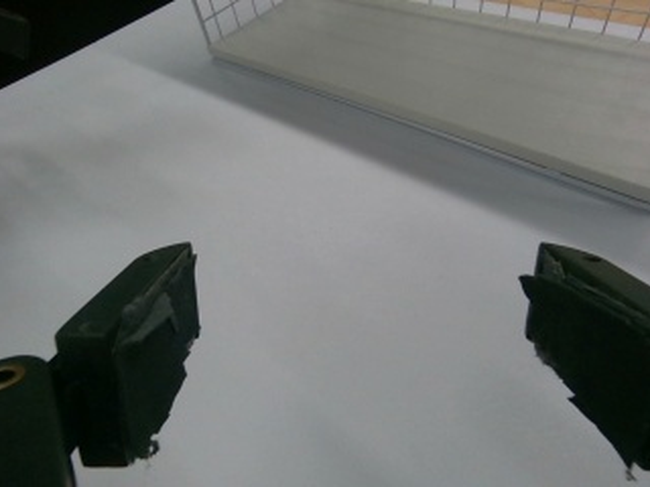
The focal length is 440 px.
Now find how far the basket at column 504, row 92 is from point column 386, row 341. They're about 20.7 cm apart.
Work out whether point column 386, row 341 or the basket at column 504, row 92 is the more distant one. Looks like the basket at column 504, row 92.
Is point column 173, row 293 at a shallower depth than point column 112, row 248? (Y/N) Y.
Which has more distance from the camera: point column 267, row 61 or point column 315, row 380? The more distant is point column 267, row 61.
